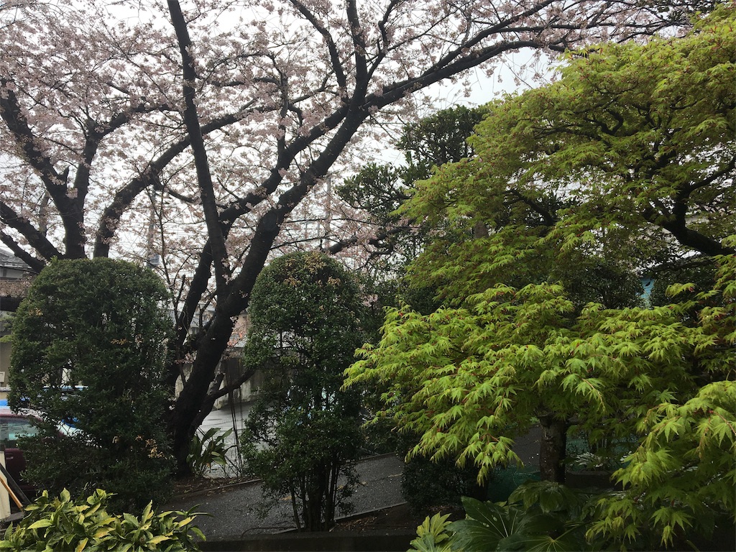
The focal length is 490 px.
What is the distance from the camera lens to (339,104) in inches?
317

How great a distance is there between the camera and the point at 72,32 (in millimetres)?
7223

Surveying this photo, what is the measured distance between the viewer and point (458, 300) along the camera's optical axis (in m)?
4.64

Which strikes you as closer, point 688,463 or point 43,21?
point 688,463

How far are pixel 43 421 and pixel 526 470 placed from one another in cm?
592

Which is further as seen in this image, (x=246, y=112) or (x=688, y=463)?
(x=246, y=112)

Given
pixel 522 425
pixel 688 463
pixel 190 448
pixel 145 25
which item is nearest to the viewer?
pixel 688 463

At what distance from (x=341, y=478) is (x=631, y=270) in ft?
17.9

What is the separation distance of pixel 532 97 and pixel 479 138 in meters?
0.75

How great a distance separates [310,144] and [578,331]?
5807 millimetres

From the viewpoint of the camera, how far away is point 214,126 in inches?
306

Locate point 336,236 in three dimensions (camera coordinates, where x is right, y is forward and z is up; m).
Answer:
(-0.57, 8.67, 0.71)

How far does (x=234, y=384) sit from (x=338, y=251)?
2967 millimetres

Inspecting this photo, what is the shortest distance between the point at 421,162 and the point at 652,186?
4.45m

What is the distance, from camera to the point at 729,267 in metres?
2.99

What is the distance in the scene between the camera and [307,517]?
5.48 m

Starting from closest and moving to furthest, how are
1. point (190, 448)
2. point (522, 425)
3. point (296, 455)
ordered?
point (522, 425), point (296, 455), point (190, 448)

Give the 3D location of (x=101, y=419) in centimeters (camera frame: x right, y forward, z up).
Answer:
(-280, 514, -151)

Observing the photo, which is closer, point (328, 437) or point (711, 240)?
point (711, 240)

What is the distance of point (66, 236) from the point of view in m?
7.71

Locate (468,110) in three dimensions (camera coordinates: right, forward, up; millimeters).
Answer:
(1554, 7590, 2568)

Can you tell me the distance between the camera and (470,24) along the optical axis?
7.09 meters

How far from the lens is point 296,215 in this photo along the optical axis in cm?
924
